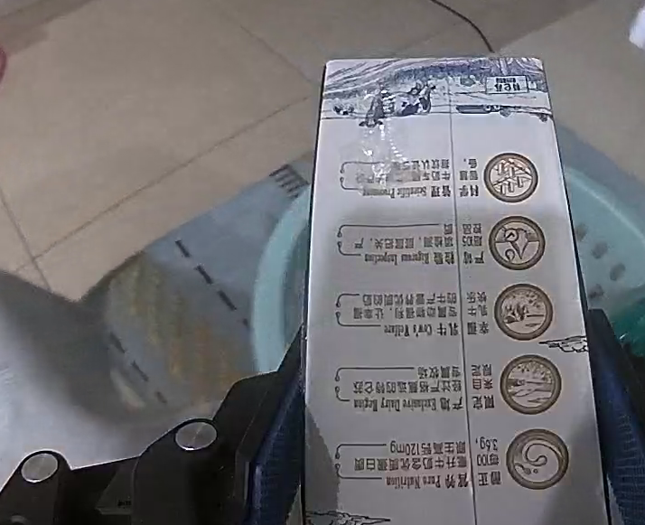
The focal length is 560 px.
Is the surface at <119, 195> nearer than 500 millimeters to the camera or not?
no
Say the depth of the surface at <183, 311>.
552 millimeters
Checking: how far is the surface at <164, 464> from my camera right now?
77 millimeters
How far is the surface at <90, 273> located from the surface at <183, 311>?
563 millimeters
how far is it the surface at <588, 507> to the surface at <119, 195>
1152 millimeters
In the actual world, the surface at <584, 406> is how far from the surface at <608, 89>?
909 millimeters
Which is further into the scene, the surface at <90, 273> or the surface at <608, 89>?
the surface at <90, 273>
